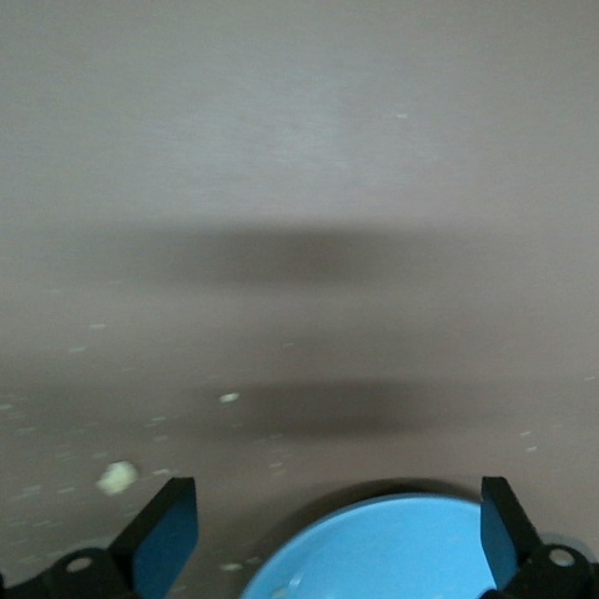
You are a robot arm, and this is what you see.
Input: Does aligning the hand with the blue plate at column 396, row 545 involve moving right?
Options: No | Yes
Output: Yes
Input: Find how much the blue plate at column 396, row 545 is above or below the end effector axis, per the wrist camera.
Options: 9.2 cm up | 9.2 cm down
Output: 9.2 cm down
Input: Estimate how far from the lens the blue plate at column 396, row 545 is.
Options: 28.7 cm | 60.3 cm
Output: 28.7 cm
